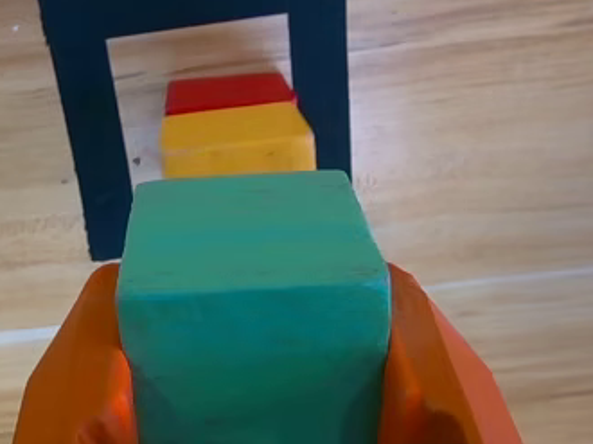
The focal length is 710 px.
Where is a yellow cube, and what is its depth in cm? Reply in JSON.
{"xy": [239, 142], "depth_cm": 17.8}
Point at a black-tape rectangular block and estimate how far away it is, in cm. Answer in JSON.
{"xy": [191, 0], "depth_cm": 23.7}
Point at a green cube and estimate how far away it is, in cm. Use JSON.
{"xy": [250, 302], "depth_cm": 11.2}
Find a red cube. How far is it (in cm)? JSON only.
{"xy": [227, 92], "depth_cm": 22.6}
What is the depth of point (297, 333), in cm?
11.5
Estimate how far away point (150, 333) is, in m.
0.115
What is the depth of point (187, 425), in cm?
12.4
